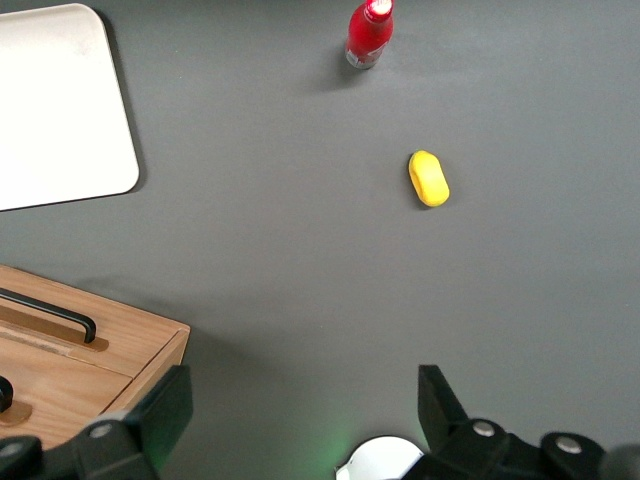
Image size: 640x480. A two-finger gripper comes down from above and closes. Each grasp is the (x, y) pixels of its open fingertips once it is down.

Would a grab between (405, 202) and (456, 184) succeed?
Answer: Yes

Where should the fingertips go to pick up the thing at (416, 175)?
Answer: [[406, 186], [443, 170]]

